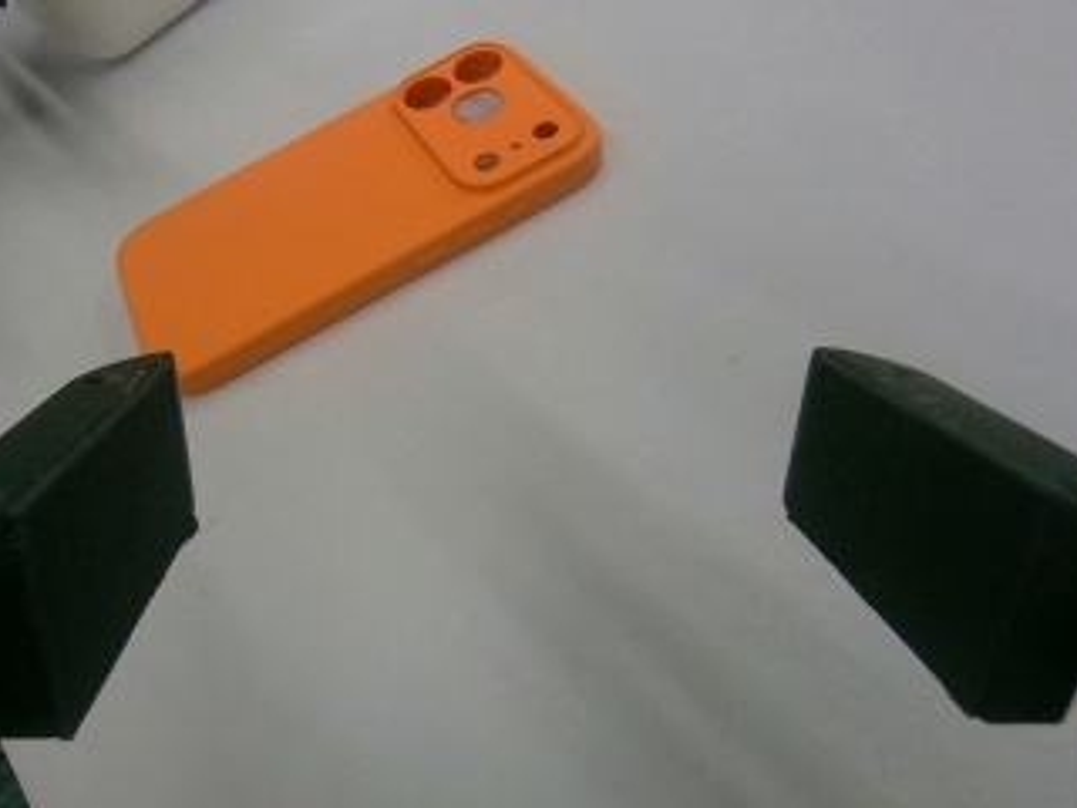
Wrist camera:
Input: Need to know how long the orange phone case at (355, 210) is before moving on.
[A] 124.0cm [B] 30.5cm [C] 61.5cm [D] 15.1cm
Output: [D]
Input: Guess how far the orange phone case at (355, 210) is from the lens.
[A] 37.6cm [B] 22.6cm [C] 103.5cm [D] 62.3cm
Output: [B]
